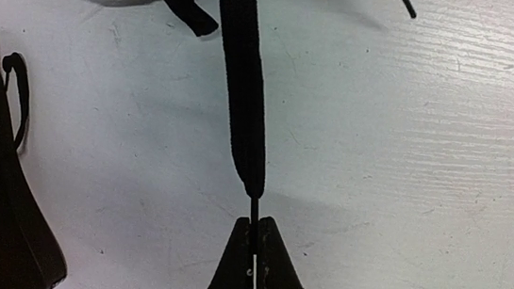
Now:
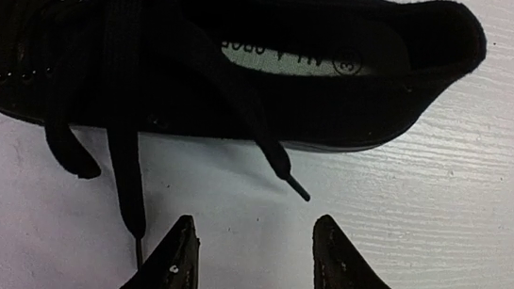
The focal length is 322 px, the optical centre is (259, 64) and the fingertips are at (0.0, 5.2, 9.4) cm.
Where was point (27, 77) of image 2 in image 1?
out of view
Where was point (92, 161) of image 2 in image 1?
[205, 13]
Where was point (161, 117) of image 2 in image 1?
out of view
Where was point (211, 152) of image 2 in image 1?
out of view
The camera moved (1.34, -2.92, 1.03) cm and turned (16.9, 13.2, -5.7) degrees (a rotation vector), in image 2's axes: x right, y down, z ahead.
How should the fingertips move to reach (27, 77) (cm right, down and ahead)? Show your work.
Match in image 1: out of view, so can't triangulate
Estimated depth ≈ 11.3 cm
Right of the camera ≈ -9.9 cm
Down from the camera ≈ 0.6 cm
Offset = (right, down, depth) - fingertips = (-9.9, 0.6, 11.3) - (0.0, 5.2, 9.4) = (-9.9, -4.6, 1.9) cm
Between the fingers? no
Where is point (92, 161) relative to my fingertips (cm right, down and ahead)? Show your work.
Match in image 1: (205, 13)
Lens distortion: too large to triangulate
Estimated depth ≈ 13.1 cm
Right of the camera ≈ -7.7 cm
Down from the camera ≈ 4.5 cm
Offset = (right, down, depth) - fingertips = (-7.7, 4.5, 13.1) - (0.0, 5.2, 9.4) = (-7.7, -0.7, 3.7) cm
Between the fingers? no
